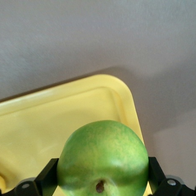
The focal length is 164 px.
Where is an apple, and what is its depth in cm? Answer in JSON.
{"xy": [103, 163], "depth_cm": 11.9}
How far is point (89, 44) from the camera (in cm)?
20.2
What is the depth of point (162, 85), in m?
0.23
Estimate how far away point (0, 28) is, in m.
0.19
